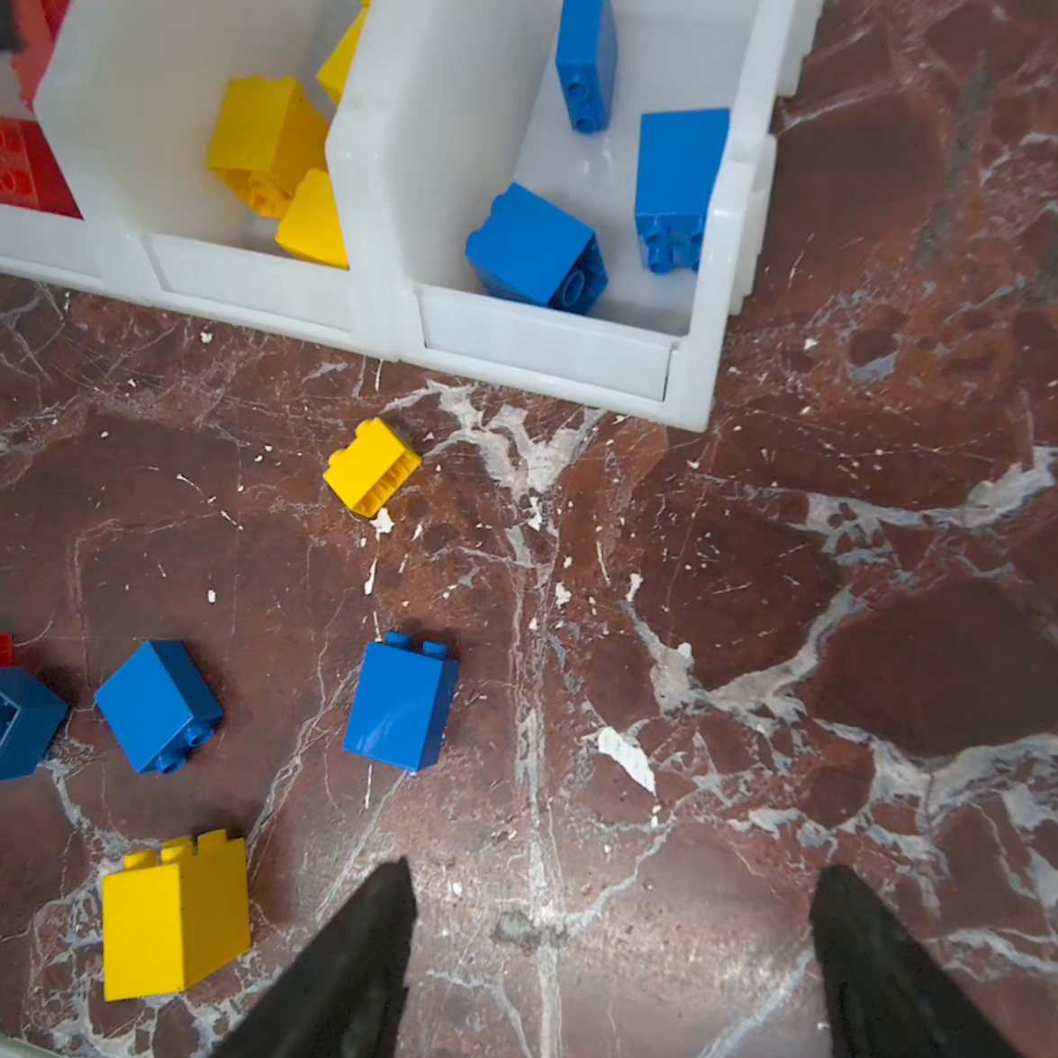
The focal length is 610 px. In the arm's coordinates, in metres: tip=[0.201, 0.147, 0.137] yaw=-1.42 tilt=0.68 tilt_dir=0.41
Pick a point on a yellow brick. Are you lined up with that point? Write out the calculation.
Yellow brick: at (371, 466)
Where the gripper would land, going straight down: (672, 760)
Offset right in the picture ≈ -0.115 m
Offset up in the picture ≈ 0.104 m
Picture right, in the arm's axes = (cos(yaw), sin(yaw)) = (cos(-1.42), sin(-1.42)) = (0.150, -0.989)
Picture up, in the arm's axes = (-sin(yaw), cos(yaw)) = (0.989, 0.150)
Move = offset right × picture right + offset up × picture up = -0.115 × (0.150, -0.989) + 0.104 × (0.989, 0.150) = (0.086, 0.129) m
New position = tip + move = (0.201, 0.147) + (0.086, 0.129) = (0.287, 0.276) m
Length of the move = √(0.086² + 0.129²) = 0.155 m
Lined up (within 0.02 m)? 0.155 ≥ 0.02, so no
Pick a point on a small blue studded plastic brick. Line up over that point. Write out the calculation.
Small blue studded plastic brick: at (5, 714)
Where the gripper would land, going straight down: (672, 760)
Offset right in the picture ≈ -0.276 m
Offset up in the picture ≈ 0.014 m
Picture right, in the arm's axes = (cos(yaw), sin(yaw)) = (cos(-1.42), sin(-1.42)) = (0.150, -0.989)
Picture up, in the arm's axes = (-sin(yaw), cos(yaw)) = (0.989, 0.150)
Move = offset right × picture right + offset up × picture up = -0.276 × (0.150, -0.989) + 0.014 × (0.989, 0.150) = (-0.028, 0.275) m
New position = tip + move = (0.201, 0.147) + (-0.028, 0.275) = (0.173, 0.422) m
Length of the move = √((-0.028)² + 0.275²) = 0.276 m
Already lined up (within 0.02 m)? 0.276 ≥ 0.02, so no
